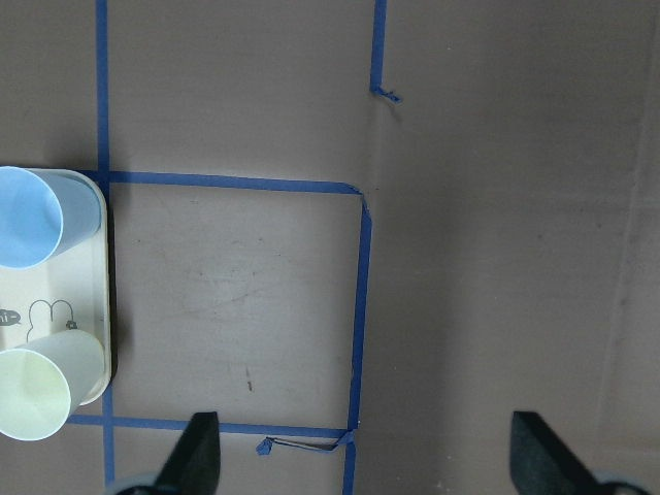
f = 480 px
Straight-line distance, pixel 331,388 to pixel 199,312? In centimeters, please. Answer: I'd say 14.5 cm.
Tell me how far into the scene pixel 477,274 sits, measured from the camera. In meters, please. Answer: Depth: 0.442 m.
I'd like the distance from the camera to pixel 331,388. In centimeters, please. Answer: Around 46.2 cm.
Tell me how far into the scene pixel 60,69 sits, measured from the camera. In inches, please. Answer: Somewhere near 16.5 in.
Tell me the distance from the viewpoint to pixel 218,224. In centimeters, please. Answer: 43.8 cm or so.
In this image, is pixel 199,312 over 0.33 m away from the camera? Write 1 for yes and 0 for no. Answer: 1
